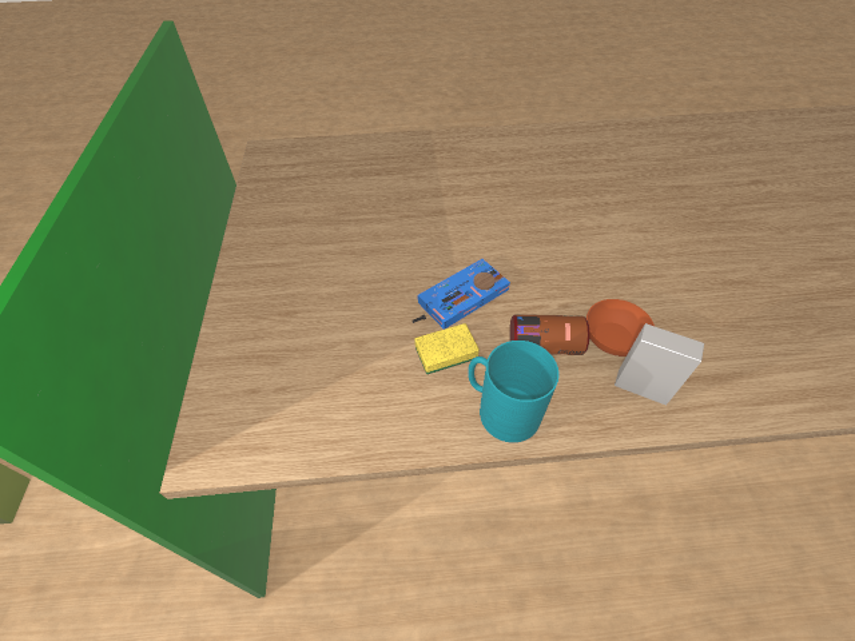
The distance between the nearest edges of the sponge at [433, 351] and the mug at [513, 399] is 5.6 cm.
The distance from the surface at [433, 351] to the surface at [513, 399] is 20.6 cm.
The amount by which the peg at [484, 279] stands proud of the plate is 0.6 cm.
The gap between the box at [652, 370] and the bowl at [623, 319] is 0.9 cm.
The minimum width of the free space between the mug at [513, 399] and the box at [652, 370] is 13.3 cm.
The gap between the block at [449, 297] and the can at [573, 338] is 7.3 cm.
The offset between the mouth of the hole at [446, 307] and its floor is 0.7 cm.
